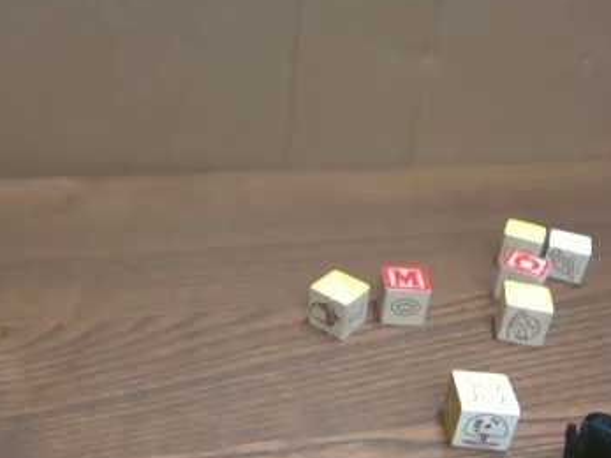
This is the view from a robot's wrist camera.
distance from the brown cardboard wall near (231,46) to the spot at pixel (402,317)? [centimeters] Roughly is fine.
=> 33
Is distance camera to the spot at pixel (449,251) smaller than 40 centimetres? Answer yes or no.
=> No.
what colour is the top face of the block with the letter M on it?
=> Red and white
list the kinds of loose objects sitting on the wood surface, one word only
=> Blocks
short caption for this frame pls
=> Toy blocks on a wooden tabletop
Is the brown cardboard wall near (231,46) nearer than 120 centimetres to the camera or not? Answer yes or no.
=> Yes.
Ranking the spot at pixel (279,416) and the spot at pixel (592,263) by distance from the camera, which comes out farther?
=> spot at pixel (592,263)
